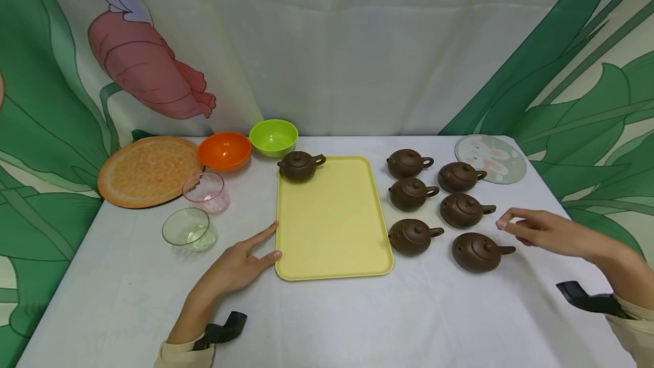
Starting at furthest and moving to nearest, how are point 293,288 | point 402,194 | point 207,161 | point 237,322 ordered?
1. point 207,161
2. point 402,194
3. point 293,288
4. point 237,322

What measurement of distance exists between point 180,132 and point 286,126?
0.279m

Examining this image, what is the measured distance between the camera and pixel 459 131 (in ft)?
2.184

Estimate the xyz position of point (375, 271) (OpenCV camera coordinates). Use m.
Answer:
(0.095, 0.177, 0.438)

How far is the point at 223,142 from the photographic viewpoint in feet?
1.784

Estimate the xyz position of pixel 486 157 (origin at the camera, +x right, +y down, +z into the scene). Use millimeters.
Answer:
(424, -78, 621)

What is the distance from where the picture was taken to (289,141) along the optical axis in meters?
0.589

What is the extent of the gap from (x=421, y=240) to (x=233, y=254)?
322 mm

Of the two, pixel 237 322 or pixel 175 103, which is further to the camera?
pixel 175 103

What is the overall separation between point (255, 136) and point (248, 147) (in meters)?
0.045

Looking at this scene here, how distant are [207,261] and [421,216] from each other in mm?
438

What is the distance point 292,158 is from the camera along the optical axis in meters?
0.512

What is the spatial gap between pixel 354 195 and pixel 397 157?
0.137m

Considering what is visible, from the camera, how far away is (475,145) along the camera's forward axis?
64.8cm

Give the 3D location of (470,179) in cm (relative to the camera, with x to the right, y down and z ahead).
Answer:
(32.3, -1.2, 52.5)

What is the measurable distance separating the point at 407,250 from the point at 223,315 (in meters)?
0.337

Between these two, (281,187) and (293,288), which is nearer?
(293,288)

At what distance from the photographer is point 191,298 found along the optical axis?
0.333 metres

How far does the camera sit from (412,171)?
21.19 inches

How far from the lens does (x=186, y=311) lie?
12.80 inches

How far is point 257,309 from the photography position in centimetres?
39.2

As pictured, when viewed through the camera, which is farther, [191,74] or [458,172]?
[458,172]

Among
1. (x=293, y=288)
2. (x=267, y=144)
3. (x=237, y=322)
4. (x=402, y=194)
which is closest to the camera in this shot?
(x=237, y=322)
